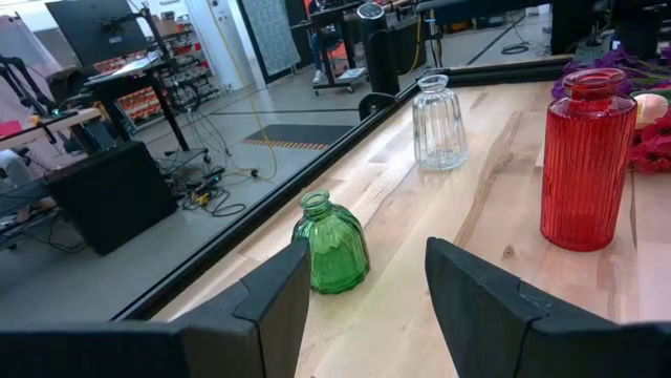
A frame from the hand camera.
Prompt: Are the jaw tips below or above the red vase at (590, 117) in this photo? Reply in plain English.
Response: In the photo, the jaw tips are below the red vase at (590, 117).

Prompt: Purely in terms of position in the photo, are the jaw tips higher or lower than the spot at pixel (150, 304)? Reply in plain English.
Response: The jaw tips are higher in the photo.

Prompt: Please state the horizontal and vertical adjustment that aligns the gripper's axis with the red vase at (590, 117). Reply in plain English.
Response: Aligning the claw with the red vase in the gripper's frame takes 15.4 centimeters right and 2.7 centimeters up.

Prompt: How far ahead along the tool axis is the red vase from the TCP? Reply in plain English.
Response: The approach-axis offset between the TCP and the red vase is 12.7 centimeters.

